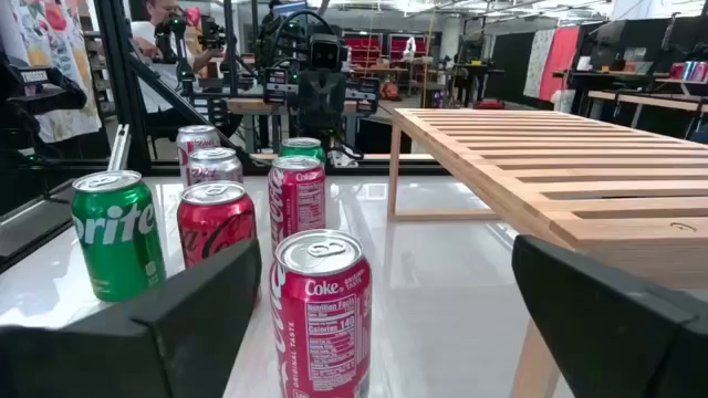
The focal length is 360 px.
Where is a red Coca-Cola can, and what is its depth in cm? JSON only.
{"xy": [295, 176], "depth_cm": 38.5}
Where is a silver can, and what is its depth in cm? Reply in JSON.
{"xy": [215, 165], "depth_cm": 41.5}
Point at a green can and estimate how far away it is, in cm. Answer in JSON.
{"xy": [112, 203], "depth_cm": 31.7}
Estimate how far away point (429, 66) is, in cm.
455.2
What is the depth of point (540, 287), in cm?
9.2
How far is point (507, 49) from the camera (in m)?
4.485
